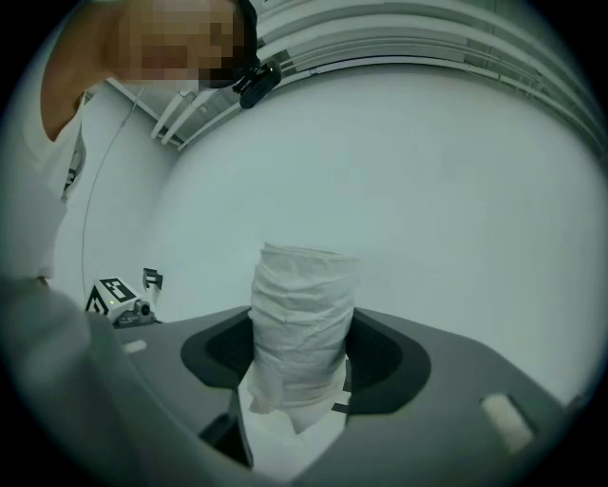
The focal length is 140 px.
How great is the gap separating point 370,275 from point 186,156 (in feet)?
7.058

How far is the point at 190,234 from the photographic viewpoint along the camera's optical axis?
2.194ft

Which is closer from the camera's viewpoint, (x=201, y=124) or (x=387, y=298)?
(x=387, y=298)

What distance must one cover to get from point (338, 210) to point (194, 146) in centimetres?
202.0

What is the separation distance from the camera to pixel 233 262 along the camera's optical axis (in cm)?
47.6

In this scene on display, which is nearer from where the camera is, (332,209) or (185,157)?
(332,209)

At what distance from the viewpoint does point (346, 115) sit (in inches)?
19.43

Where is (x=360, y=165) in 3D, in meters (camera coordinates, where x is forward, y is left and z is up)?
(0.400, -0.175, 0.236)

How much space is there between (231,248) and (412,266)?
0.562 m

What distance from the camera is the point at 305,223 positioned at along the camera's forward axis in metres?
0.413

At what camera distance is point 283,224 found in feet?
1.445

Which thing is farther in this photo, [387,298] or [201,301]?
[201,301]

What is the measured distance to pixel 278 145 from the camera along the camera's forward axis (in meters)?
0.585

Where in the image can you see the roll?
[302,327]

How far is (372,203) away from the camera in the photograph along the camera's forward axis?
354 mm

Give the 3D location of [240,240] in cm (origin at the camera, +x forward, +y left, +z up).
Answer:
(49.2, 22.9, 0.2)

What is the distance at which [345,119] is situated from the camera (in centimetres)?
48.7

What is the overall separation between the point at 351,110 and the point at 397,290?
724mm
